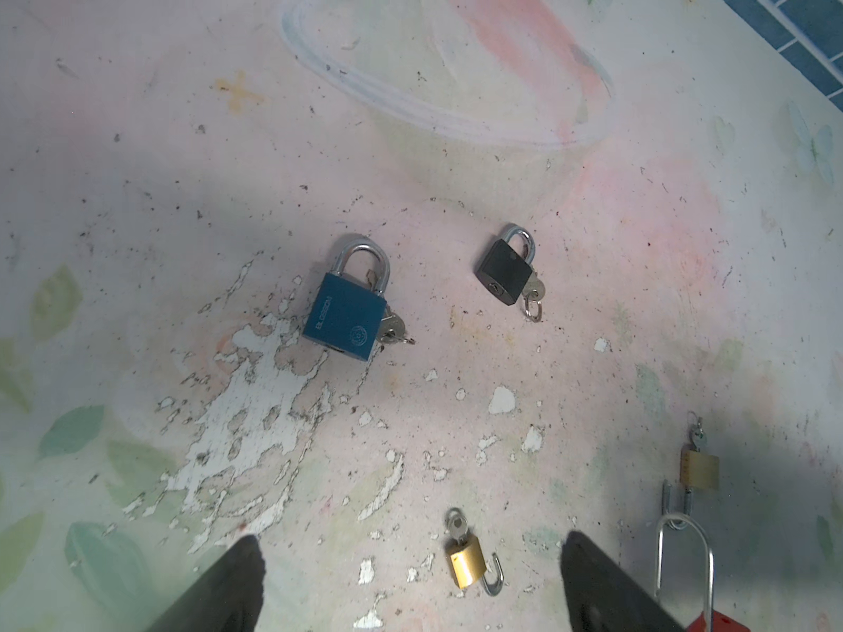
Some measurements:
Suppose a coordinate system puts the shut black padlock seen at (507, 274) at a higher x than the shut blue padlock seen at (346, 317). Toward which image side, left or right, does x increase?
Right.
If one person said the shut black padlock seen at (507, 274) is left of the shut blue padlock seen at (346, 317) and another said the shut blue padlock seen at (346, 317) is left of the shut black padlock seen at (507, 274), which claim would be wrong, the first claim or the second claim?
The first claim.
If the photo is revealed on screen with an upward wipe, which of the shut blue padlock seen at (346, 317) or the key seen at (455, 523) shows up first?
The key.
